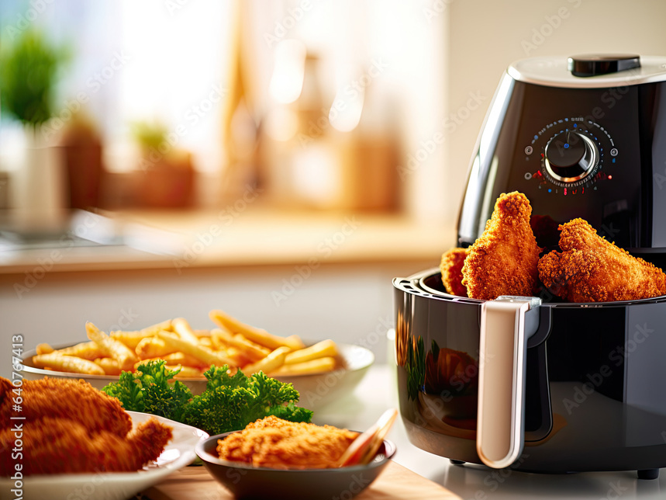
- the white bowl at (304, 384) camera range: 106 centimetres
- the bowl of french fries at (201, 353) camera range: 113 centimetres
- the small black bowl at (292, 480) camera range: 83 centimetres
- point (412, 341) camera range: 97 centimetres
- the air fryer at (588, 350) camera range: 91 centimetres
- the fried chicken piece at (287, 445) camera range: 86 centimetres
